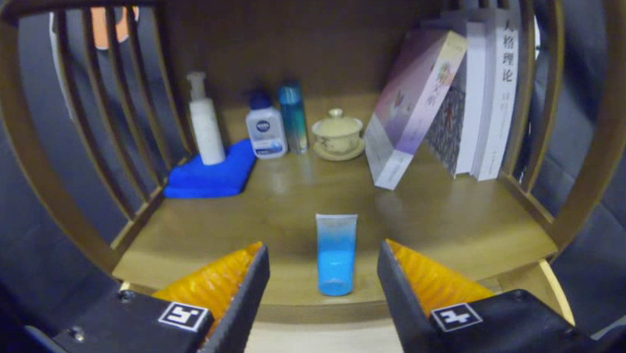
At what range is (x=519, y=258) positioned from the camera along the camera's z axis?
199 millimetres

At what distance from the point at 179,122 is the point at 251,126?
156 millimetres

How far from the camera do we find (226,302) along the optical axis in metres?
0.089

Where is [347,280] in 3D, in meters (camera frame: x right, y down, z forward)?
(0.027, 0.102, 0.206)

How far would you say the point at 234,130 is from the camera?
478 millimetres

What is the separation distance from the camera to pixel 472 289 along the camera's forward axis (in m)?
0.086

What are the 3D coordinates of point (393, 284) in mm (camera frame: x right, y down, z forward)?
(37, 61, 113)

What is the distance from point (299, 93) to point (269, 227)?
0.249 metres

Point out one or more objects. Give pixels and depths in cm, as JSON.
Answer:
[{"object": "blue tube", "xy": [336, 252], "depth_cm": 22.8}, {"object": "white-and-blue bottle", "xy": [266, 128], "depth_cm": 42.8}, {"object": "white pump bottle", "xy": [205, 122], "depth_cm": 41.7}, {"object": "blue cloth", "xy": [211, 176], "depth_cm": 38.6}, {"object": "saucer", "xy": [338, 158], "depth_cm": 42.2}, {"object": "wooden countertop", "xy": [453, 221], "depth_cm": 27.3}]

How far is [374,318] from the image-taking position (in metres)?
0.204

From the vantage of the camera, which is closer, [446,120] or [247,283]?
[247,283]

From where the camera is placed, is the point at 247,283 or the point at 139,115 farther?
the point at 139,115

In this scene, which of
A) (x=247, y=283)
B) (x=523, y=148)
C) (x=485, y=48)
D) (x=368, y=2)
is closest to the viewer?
(x=247, y=283)

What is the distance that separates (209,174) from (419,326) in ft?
1.243

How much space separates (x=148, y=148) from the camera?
1.168ft

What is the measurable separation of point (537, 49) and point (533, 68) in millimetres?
33

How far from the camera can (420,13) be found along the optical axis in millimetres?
334

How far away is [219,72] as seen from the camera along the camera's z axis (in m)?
0.408
